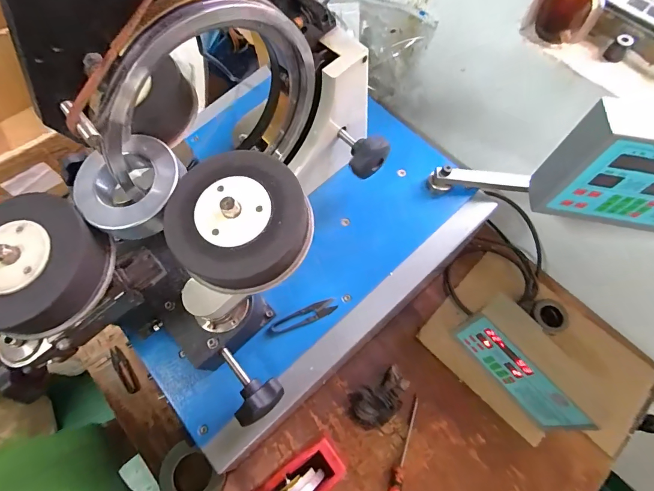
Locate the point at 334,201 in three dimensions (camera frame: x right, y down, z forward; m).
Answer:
(0.012, -0.070, 0.584)

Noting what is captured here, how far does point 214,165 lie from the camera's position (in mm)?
359

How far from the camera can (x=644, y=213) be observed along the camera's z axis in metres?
0.474

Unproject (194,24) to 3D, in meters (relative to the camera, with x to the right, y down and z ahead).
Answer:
(-0.110, -0.183, 0.303)

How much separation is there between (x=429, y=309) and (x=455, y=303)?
5.7 centimetres

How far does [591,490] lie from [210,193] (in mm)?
761

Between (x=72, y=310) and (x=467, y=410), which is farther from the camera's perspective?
(x=467, y=410)

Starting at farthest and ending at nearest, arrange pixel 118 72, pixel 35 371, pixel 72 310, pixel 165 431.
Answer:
1. pixel 165 431
2. pixel 35 371
3. pixel 72 310
4. pixel 118 72

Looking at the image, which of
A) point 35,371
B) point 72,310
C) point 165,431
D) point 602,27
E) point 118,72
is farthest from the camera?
point 165,431

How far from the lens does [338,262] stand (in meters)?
0.555

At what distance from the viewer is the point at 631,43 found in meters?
0.515

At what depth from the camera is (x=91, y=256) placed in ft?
1.181

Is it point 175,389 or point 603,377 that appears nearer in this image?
point 175,389

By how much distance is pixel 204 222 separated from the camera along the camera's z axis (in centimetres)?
33.9

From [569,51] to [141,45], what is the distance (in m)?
0.585

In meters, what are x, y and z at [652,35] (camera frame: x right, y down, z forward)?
(0.451, -0.291, 0.506)

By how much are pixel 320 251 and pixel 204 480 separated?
0.419 meters

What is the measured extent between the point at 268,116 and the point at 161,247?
0.229 m

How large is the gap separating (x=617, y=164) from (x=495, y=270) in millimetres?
412

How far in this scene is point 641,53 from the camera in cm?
51.9

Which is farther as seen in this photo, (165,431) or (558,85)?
(165,431)

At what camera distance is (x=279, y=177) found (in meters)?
0.353

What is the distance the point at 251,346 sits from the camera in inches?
20.35
